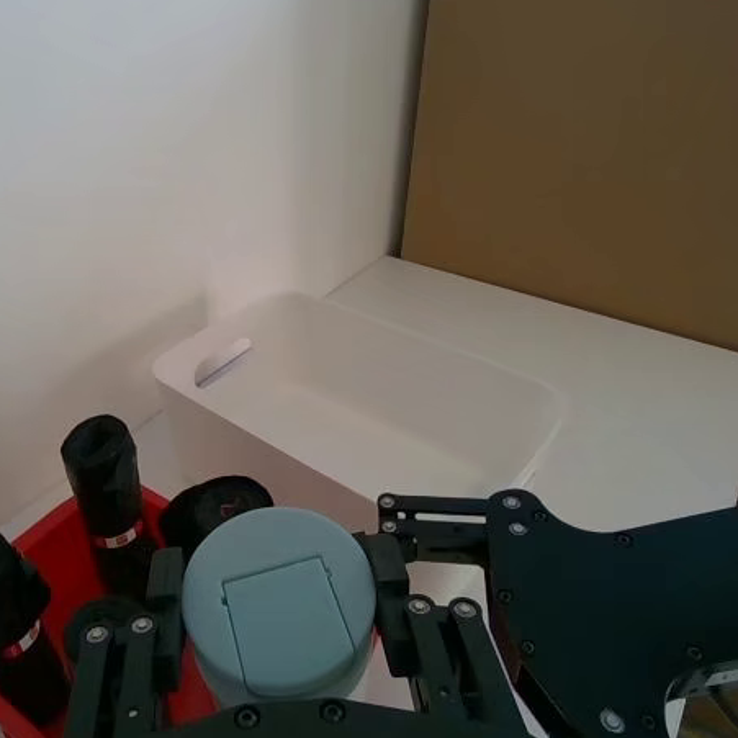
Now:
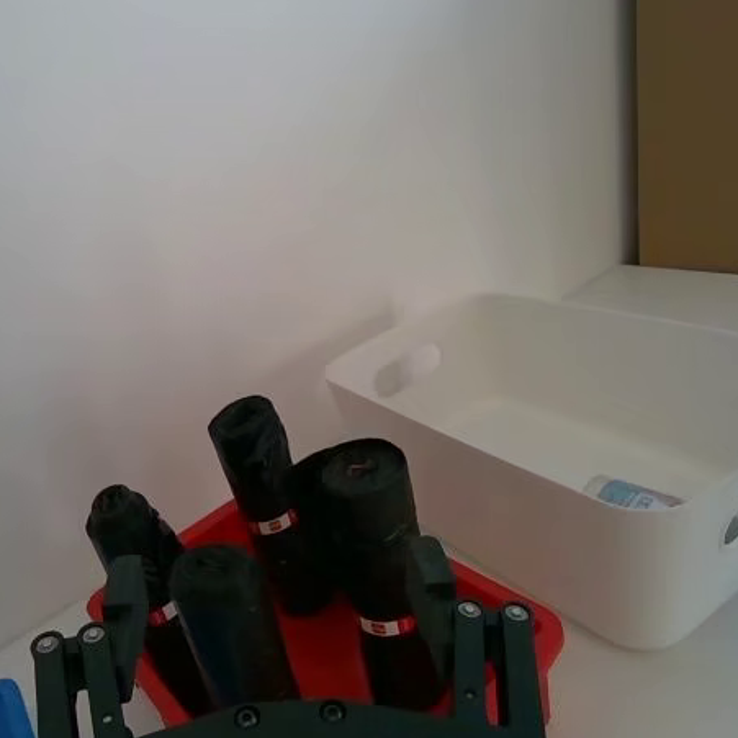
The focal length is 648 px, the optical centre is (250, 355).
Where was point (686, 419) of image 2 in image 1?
[446, 421]
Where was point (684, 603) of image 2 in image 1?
[452, 585]
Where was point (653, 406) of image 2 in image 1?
[423, 408]
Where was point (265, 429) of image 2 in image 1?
[122, 455]
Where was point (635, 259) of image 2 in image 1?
[398, 250]
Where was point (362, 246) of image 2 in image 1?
[185, 236]
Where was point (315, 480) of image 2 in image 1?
[187, 516]
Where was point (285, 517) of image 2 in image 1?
[131, 531]
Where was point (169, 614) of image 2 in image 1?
[25, 645]
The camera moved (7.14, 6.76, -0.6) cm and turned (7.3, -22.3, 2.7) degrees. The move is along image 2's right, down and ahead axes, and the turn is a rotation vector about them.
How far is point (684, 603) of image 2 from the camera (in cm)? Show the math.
Match in image 1: (452, 585)
Lens distortion: small
Corrected for the turn = (452, 585) rotated by (-7.3, 22.3, -2.7) degrees = (832, 738)
Parallax in x = 832 - 684 = 148 px
Pixels from centre = 832 - 250 = 582 px
Depth = (focal length · move right - pixels from centre · move ahead) / parallax = (648 · 7.14 - 582 · (-0.6)) / 148 = (4626.72 - (-349.2)) / 148 = 4975.92 / 148 = 33.6 cm
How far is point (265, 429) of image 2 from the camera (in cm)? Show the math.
Match in image 1: (122, 455)
Lens distortion: small
Corrected for the turn = (122, 455) rotated by (-7.3, 22.3, -2.7) degrees = (385, 543)
Parallax in x = 385 - 265 = 120 px
Pixels from centre = 385 - 250 = 135 px
Depth = (focal length · move right - pixels from centre · move ahead) / parallax = (648 · 7.14 - 135 · (-0.6)) / 120 = (4626.72 - (-81)) / 120 = 4707.72 / 120 = 39.2 cm
